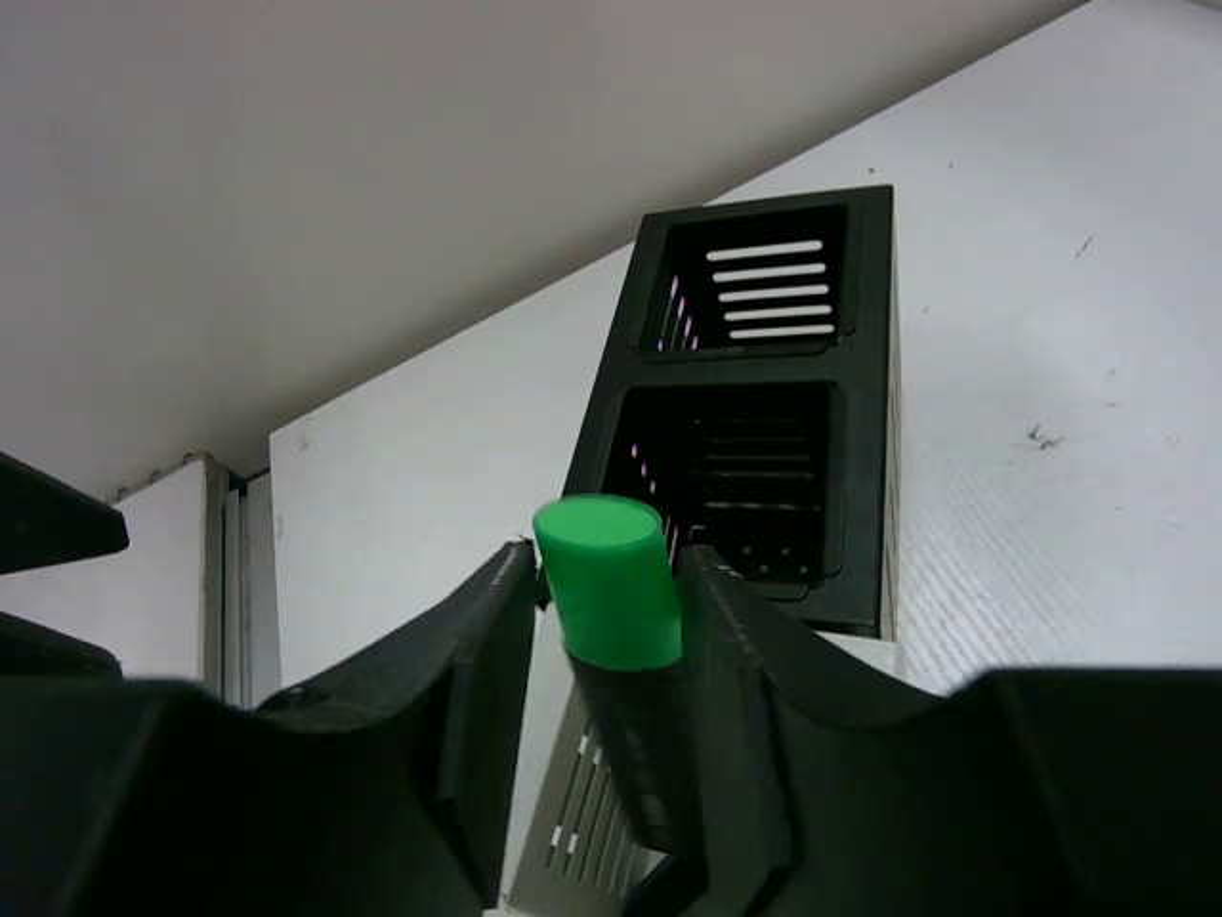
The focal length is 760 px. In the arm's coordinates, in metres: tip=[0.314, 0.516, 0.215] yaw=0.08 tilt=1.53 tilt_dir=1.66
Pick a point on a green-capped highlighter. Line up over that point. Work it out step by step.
Green-capped highlighter: at (608, 583)
Spot straight below the gripper: (604, 560)
Offset right in the picture ≈ 0.004 m
Offset up in the picture ≈ -0.010 m
Picture right, in the arm's axes = (cos(yaw), sin(yaw)) = (cos(0.08), sin(0.08)) = (0.997, 0.080)
Picture up, in the arm's axes = (-sin(yaw), cos(yaw)) = (-0.080, 0.997)
Move = offset right · picture right + offset up · picture up = 0.004 · (0.997, 0.080) + (-0.010) · (-0.080, 0.997) = (0.005, -0.010) m
Target = tip + move = (0.314, 0.516) + (0.005, -0.010) = (0.319, 0.506) m
Distance to move = √(0.005² + (-0.010)²) = 0.011 m
Lined up before the move (within 0.02 m)? 0.011 < 0.02, so yes
